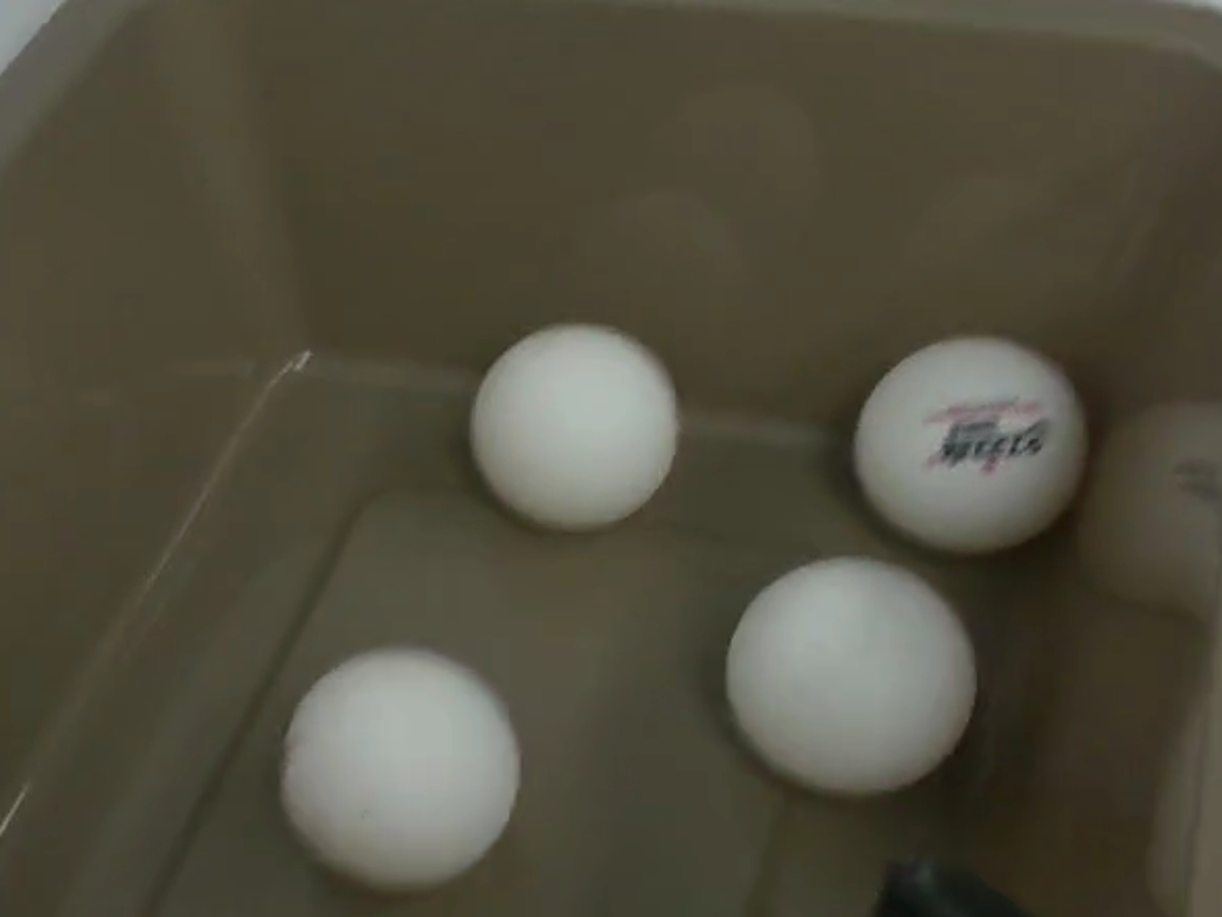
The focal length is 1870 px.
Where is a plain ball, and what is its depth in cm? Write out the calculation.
Pixel: (578, 394)
Opposite edges: (470, 427), (678, 427)
Apparent size = 678 - 470 = 208 px
Actual size ≈ 4.0 cm
Distance = focal length · actual size / apparent size = 1870 · 4.0 / 208 = 36.0 cm
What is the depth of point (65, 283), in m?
0.341
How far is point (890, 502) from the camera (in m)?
0.347
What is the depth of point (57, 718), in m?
0.356
